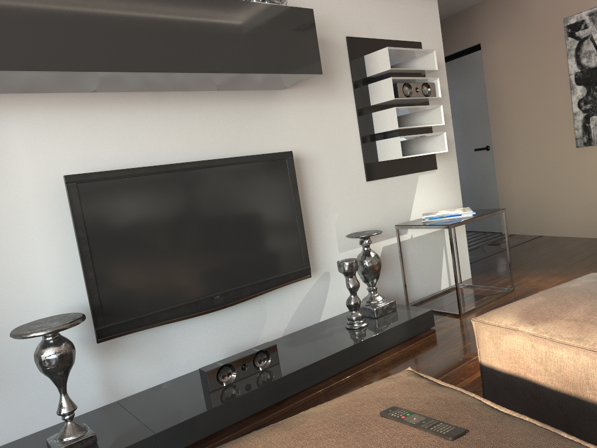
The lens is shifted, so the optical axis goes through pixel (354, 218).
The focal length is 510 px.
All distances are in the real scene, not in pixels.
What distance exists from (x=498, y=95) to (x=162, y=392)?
4.46 metres

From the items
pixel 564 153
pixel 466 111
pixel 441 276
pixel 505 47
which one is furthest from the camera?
pixel 466 111

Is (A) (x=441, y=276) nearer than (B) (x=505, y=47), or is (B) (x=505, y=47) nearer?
(A) (x=441, y=276)

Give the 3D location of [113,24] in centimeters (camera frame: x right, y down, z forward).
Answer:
(-90, -73, 192)

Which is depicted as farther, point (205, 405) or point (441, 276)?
point (441, 276)

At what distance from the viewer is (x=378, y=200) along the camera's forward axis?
3336 millimetres

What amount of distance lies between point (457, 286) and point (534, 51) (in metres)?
3.01

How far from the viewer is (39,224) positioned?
2.09m

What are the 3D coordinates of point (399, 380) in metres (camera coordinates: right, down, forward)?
(0.12, 0.44, 1.40)

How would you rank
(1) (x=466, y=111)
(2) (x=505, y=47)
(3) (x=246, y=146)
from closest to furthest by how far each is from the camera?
(3) (x=246, y=146) → (2) (x=505, y=47) → (1) (x=466, y=111)

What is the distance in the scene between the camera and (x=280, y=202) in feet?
8.80

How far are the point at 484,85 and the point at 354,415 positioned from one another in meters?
5.06

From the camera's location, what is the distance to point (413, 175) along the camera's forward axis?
357 centimetres

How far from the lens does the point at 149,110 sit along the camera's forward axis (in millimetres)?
2382

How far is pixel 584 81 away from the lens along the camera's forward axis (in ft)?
15.0

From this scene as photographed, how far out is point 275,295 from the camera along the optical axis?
2815 mm

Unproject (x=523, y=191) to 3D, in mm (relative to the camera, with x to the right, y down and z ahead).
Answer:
(1772, -286, 5380)

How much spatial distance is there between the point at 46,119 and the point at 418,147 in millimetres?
2304

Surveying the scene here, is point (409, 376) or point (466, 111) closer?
point (409, 376)

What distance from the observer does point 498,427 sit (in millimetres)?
1063

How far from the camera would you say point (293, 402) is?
2.25 meters

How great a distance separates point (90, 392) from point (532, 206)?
4401 mm

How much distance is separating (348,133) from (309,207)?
0.56 m
